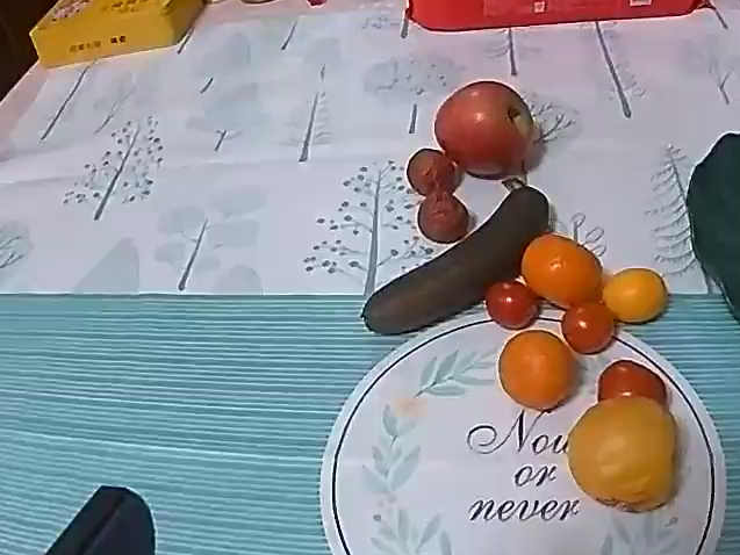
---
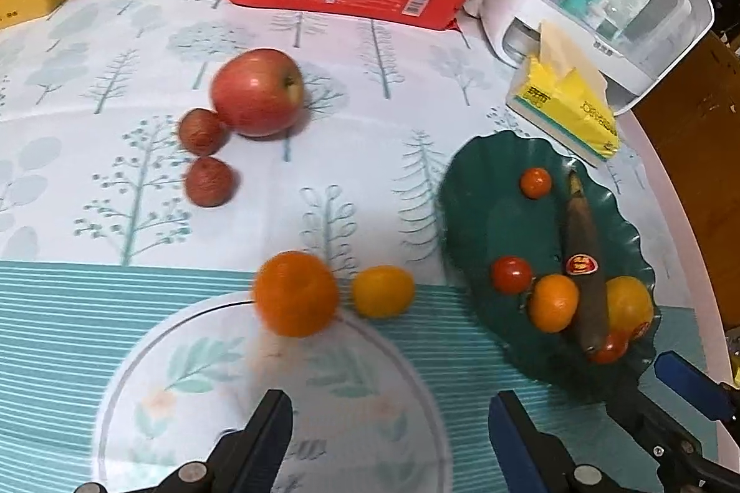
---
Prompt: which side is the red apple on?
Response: left

